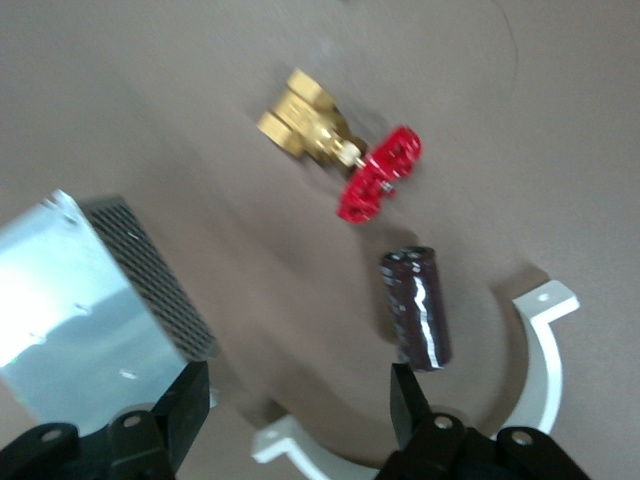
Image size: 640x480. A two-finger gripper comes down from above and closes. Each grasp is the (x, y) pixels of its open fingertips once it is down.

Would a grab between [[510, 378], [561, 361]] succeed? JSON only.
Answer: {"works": true}

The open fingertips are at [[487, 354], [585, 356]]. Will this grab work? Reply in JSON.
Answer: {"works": true}

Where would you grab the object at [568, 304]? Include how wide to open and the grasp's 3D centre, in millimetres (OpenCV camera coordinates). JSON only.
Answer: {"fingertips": [[505, 354], [566, 356]], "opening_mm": 34, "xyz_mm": [122, 64, 220]}

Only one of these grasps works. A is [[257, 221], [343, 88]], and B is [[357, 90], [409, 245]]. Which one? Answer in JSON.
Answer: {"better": "B", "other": "misses"}

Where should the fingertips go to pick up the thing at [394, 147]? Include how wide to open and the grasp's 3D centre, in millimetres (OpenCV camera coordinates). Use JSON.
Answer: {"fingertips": [[339, 150], [407, 196]], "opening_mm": 40, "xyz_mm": [25, -35, 191]}

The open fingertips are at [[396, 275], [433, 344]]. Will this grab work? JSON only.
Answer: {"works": false, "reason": "too_narrow"}

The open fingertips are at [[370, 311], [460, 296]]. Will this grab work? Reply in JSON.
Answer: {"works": true}

